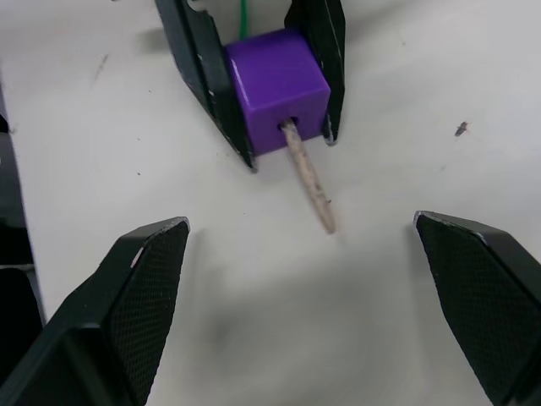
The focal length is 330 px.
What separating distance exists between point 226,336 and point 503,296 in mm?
76

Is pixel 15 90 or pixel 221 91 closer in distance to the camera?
pixel 221 91

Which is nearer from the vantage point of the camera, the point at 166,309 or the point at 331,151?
the point at 166,309

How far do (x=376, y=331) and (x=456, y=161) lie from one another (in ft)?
0.230

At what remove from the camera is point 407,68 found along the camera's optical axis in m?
0.138

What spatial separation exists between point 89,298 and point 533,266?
0.284 ft

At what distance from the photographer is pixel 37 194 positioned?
0.128 metres

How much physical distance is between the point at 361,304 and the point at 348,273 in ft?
0.035

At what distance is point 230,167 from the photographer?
4.99 inches

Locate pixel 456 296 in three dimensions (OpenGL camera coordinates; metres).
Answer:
(0.046, -0.024, -0.081)

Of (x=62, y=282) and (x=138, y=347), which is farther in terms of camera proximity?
(x=62, y=282)

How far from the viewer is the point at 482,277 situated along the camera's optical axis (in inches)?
2.80

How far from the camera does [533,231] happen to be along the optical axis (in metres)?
0.112

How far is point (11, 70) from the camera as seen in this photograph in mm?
151

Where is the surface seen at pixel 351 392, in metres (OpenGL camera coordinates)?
(0.024, -0.057, -0.097)

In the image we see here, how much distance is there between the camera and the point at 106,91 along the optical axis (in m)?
0.143

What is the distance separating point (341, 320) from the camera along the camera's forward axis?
10.5 cm
